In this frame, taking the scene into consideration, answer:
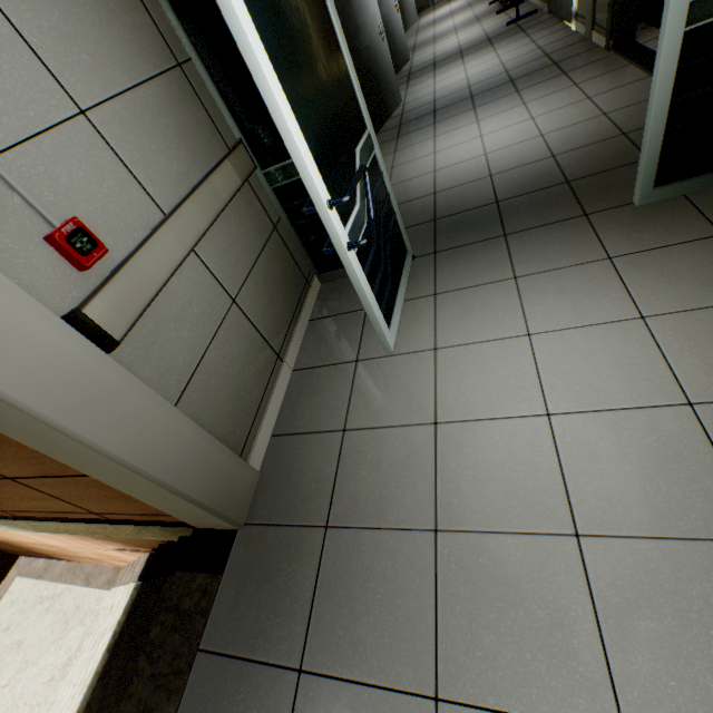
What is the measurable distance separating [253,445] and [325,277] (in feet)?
5.16

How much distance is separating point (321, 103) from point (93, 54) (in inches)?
36.7

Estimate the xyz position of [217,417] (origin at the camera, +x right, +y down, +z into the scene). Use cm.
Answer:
(-70, 31, 179)

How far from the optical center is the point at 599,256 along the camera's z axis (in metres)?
2.08

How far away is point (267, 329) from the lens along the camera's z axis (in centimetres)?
229

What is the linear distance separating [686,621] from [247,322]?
85.3 inches

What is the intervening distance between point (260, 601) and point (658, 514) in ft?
5.14

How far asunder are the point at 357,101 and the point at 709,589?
258cm

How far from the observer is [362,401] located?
204cm

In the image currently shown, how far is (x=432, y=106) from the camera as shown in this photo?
204 inches

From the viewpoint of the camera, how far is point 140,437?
1.37 meters

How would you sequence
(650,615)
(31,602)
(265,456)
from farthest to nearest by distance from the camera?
(31,602)
(265,456)
(650,615)

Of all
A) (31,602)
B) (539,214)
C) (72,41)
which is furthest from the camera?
(31,602)

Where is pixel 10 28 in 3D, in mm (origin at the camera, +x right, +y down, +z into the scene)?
(-1157, -1097, 1192)

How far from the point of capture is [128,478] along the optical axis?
1.41 metres

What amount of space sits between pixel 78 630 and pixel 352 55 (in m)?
7.39

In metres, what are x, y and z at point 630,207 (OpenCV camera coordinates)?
(1.73, -0.94, 2.26)

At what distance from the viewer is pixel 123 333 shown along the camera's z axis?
1344mm

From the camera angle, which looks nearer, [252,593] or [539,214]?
[252,593]

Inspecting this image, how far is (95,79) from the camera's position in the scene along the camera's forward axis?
1446 millimetres

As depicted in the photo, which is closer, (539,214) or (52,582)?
(539,214)

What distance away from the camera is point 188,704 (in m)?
1.37

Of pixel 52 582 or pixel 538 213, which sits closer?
pixel 538 213
